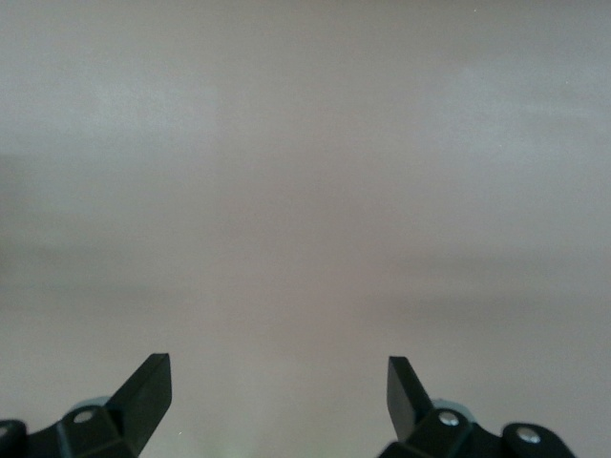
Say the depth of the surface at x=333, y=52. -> 526 mm
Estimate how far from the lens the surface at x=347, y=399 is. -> 620 mm
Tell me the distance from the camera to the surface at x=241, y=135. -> 546 mm
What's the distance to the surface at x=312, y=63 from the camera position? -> 529 mm
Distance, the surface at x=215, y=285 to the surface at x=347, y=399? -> 292 mm
